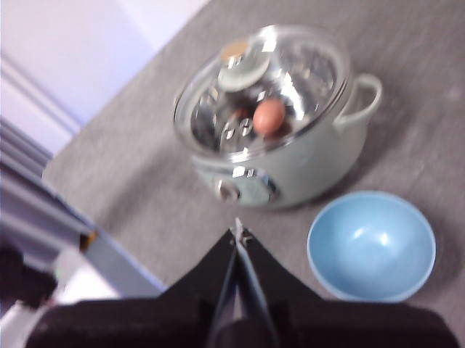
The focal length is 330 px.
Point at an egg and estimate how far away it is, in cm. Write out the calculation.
Location: (269, 115)
Endpoints: (266, 137), (270, 98)
Apparent size = sqrt((270 - 266)**2 + (137 - 98)**2) = 39 px
Physical size ~ 5.6 cm
Distance = focal length * physical size / apparent size = 330 * 5.6 / 39 = 47.4 cm
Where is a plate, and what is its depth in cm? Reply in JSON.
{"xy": [371, 246], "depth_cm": 37.1}
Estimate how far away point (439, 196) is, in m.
0.382
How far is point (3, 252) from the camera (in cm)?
45.7
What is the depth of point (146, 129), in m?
0.730
